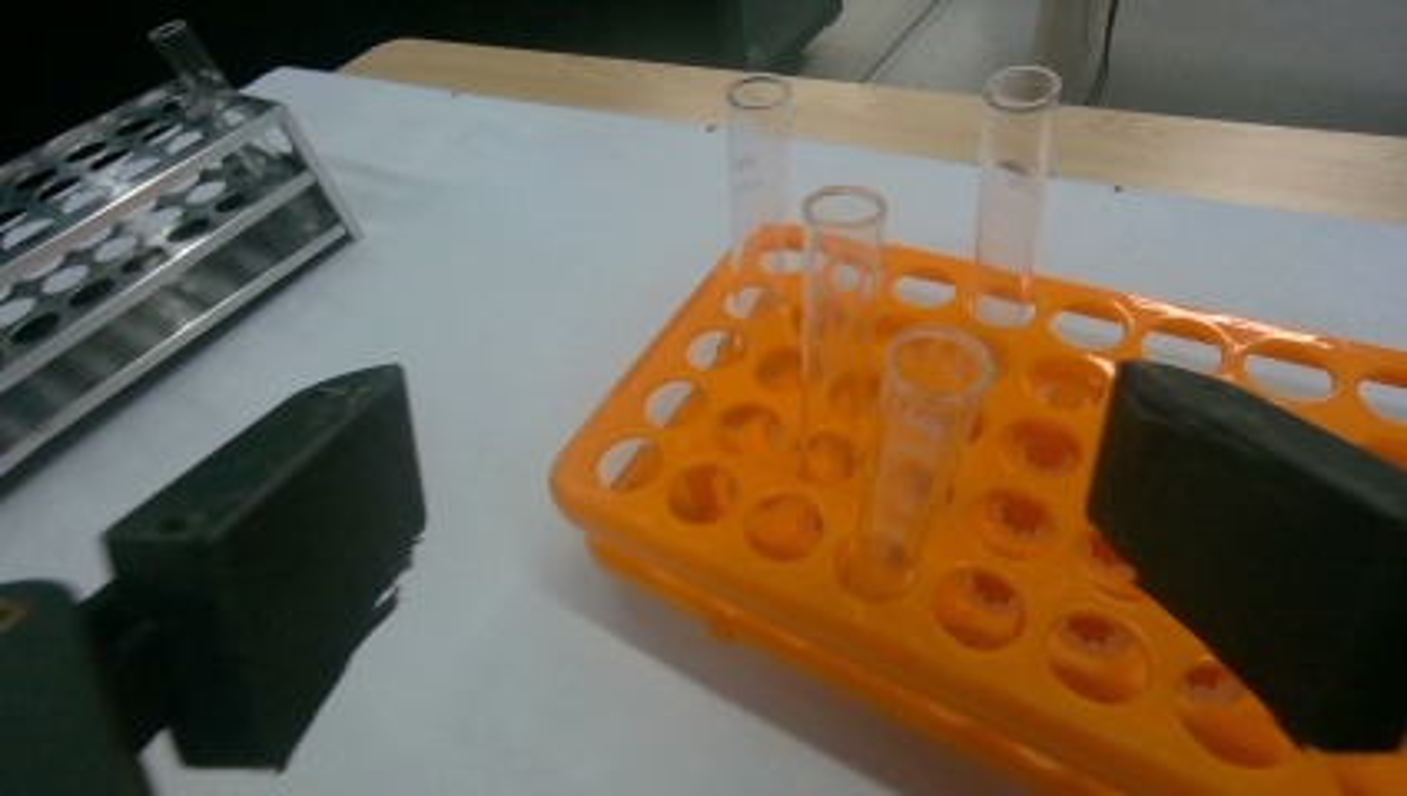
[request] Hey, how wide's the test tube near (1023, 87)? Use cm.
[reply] 1.4
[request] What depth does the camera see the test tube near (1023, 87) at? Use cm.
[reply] 15.1
